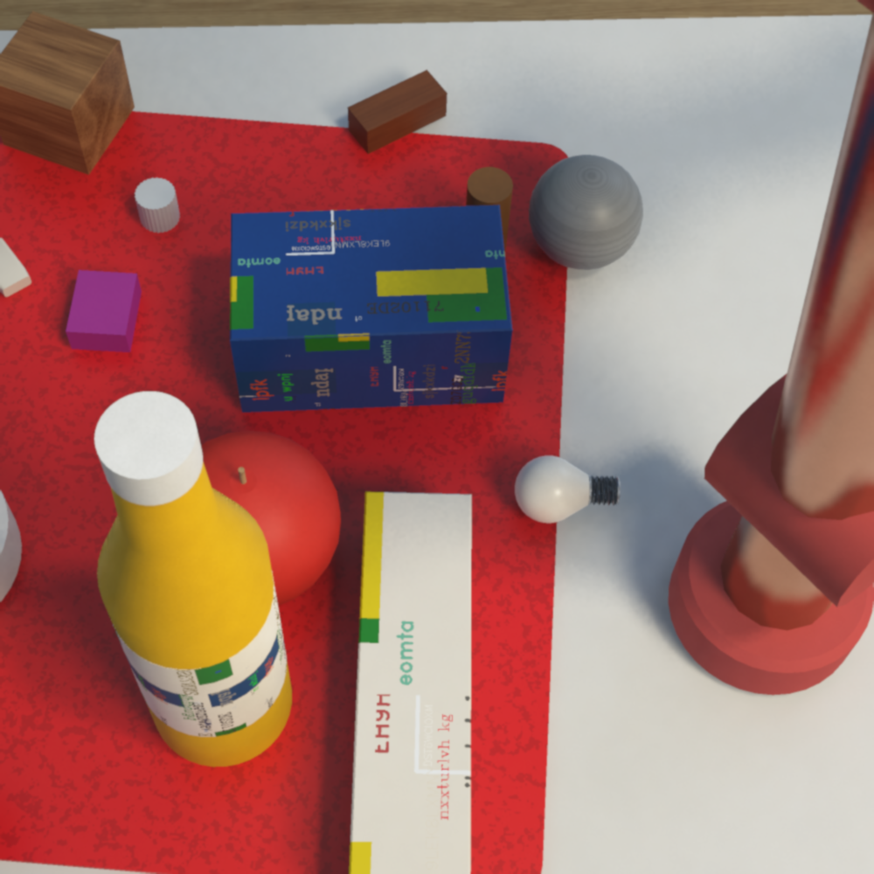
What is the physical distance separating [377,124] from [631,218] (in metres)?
0.15

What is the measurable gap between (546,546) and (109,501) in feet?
0.66

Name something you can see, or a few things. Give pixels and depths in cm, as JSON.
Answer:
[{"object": "ball", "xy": [586, 211], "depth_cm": 71.4}]

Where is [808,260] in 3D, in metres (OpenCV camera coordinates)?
(0.192, -0.091, 0.770)

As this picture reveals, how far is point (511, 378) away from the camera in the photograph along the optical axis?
72.7cm

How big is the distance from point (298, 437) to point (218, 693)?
18.1cm

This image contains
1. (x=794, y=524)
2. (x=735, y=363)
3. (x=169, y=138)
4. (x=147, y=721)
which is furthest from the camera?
(x=169, y=138)

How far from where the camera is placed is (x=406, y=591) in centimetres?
62.9

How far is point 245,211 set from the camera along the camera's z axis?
0.77 metres

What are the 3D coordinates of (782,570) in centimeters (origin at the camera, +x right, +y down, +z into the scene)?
(13.6, 5.2, 58.7)

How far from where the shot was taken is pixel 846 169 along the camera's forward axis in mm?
361

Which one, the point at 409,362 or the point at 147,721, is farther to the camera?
the point at 409,362

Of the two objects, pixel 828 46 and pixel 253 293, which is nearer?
pixel 253 293

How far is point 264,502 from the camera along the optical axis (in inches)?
24.07

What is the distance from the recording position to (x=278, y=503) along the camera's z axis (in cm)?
61.3

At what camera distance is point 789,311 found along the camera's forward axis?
75.4 centimetres

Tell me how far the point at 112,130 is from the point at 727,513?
0.38 metres

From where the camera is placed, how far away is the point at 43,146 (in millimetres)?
775
